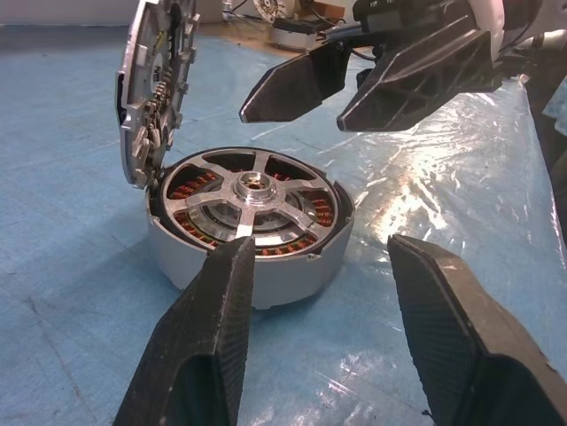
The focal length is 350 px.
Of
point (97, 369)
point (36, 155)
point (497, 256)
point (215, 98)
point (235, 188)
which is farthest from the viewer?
point (215, 98)

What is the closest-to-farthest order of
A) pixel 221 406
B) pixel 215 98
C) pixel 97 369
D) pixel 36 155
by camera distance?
1. pixel 221 406
2. pixel 97 369
3. pixel 36 155
4. pixel 215 98

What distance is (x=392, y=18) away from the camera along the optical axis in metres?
0.16

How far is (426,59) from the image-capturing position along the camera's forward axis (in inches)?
4.74

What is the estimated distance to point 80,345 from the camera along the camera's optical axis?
0.13 m

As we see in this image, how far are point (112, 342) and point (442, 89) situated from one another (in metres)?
0.15

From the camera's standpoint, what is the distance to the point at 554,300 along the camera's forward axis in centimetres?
17.9

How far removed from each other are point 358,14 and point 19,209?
203 millimetres

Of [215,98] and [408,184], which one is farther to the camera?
[215,98]

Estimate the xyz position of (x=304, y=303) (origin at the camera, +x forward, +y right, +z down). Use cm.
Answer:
(15.5, 1.0, 3.9)

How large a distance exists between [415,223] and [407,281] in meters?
0.14

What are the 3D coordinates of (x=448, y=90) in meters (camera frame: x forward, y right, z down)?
(0.130, 0.063, -0.047)

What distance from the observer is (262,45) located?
2.255ft

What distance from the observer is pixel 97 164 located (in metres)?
0.23

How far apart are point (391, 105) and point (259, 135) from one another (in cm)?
19.7

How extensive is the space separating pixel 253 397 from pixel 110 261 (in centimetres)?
9.1

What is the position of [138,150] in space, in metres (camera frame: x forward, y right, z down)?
(0.122, -0.050, -0.023)

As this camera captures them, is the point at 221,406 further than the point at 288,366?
No

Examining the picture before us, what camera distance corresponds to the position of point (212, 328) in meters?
0.06

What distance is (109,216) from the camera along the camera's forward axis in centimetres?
18.8

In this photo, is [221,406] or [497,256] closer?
[221,406]

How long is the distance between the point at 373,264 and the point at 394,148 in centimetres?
17.2

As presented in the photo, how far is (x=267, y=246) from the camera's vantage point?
5.38 inches
